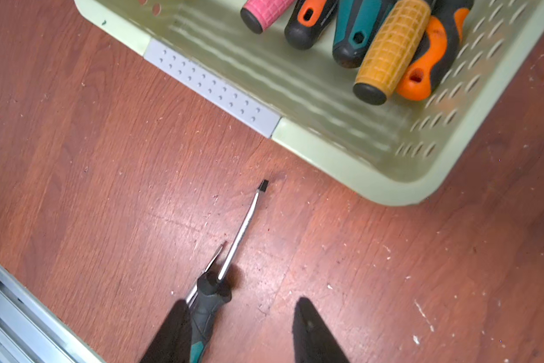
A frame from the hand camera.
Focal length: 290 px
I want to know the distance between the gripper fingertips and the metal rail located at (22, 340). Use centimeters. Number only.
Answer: 31.3
